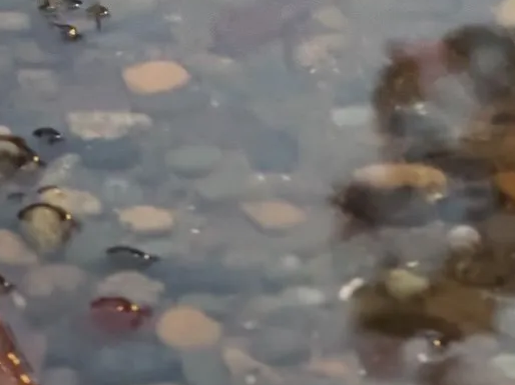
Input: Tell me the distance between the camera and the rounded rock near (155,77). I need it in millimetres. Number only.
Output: 649
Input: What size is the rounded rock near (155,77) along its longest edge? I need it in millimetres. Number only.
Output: 24
